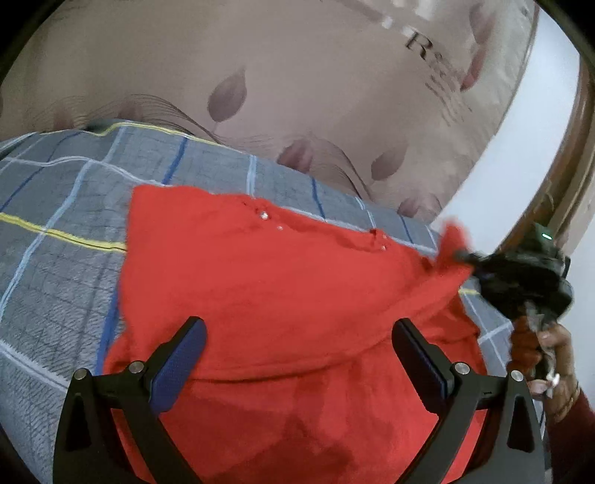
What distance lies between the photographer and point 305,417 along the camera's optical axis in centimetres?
10.6

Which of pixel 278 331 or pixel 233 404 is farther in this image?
pixel 278 331

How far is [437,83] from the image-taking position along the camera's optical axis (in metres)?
0.238

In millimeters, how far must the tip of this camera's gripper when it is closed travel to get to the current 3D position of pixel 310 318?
28

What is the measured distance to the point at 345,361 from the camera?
144mm

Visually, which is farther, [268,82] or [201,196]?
[268,82]

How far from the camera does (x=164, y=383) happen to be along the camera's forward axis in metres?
0.063

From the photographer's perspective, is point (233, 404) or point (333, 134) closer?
point (233, 404)

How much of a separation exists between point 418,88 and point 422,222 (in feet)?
1.067

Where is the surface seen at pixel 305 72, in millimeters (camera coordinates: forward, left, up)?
(254, -10, 252)

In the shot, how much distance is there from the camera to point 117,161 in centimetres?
20.0

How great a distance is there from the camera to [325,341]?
0.476 feet

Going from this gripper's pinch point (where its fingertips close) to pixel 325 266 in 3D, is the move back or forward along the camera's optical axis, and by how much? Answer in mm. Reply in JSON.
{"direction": "forward", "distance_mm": 60}

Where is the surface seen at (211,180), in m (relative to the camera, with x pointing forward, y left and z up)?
(0.262, 0.109, 0.086)

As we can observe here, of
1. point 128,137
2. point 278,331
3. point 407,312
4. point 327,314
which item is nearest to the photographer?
point 278,331

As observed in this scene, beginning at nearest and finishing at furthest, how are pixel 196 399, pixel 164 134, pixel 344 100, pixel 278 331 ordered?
pixel 196 399, pixel 278 331, pixel 164 134, pixel 344 100

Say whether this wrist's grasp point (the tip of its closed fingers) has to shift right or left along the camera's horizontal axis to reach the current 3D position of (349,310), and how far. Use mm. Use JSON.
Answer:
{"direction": "right", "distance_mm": 40}

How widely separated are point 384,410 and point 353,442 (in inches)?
1.43

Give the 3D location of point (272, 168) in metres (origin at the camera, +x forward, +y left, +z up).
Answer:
(0.333, 0.040, 0.125)

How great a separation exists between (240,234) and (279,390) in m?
0.111

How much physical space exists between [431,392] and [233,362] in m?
0.099

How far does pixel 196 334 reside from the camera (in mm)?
97

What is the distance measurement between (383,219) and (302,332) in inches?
12.44

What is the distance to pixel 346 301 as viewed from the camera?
0.178 m

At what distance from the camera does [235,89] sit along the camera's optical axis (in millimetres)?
263

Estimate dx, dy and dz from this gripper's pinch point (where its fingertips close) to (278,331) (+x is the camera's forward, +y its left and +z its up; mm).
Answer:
(7, 12, -16)

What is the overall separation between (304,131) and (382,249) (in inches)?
8.39
